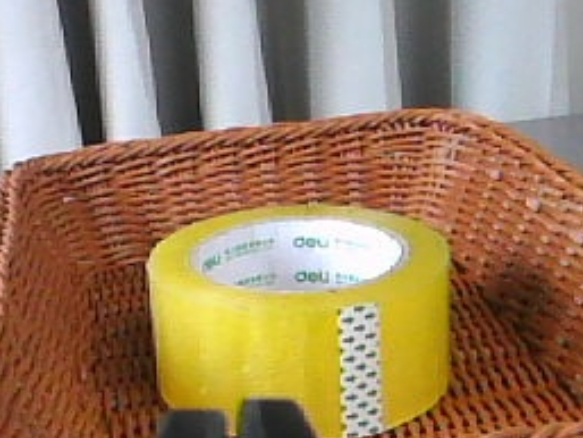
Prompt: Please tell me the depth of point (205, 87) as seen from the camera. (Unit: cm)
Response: Around 78.4 cm.

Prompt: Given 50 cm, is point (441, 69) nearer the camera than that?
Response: No.

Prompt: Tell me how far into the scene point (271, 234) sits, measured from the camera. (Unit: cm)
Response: Around 44.6 cm.

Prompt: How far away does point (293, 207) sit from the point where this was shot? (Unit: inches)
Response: Around 18.0 in.

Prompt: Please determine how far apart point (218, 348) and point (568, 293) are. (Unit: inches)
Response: Around 5.5 in.

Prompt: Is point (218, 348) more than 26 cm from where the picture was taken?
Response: Yes.

